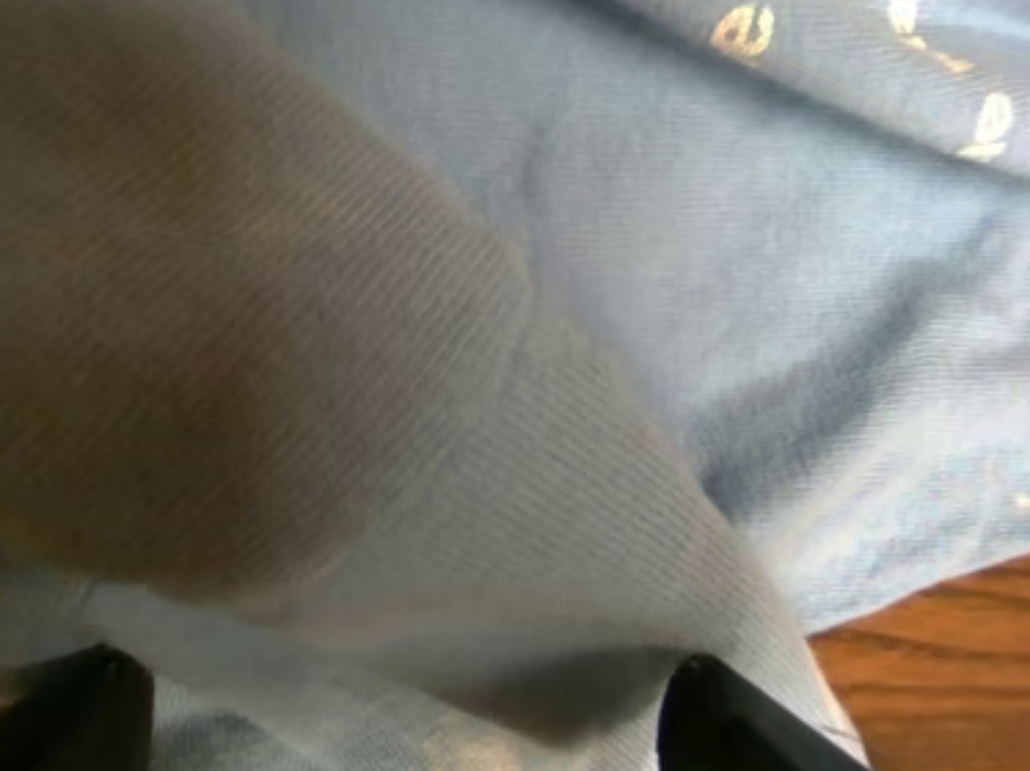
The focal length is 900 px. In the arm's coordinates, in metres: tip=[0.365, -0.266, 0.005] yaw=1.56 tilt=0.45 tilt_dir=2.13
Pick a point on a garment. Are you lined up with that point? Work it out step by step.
Garment: pixel (240, 246)
Where the gripper would land: (387, 666)
Error right in the image ~ -0.017 m
Error up in the image ~ 0.048 m
Image right, in the arm's axes = (cos(yaw), sin(yaw)) = (cos(1.56), sin(1.56)) = (0.011, 1.000)
Image up, in the arm's axes = (-sin(yaw), cos(yaw)) = (-1.000, 0.011)
Move = error right * image right + error up * image up = -0.017 * (0.011, 1.000) + 0.048 * (-1.000, 0.011) = (-0.048, -0.016) m
New position = tip + move = (0.365, -0.266) + (-0.048, -0.016) = (0.317, -0.282) m
Length of the move = sqrt((-0.048)**2 + (-0.016)**2) = 0.051 m
Lined up (within 0.02 m)? 0.051 >= 0.02, so no
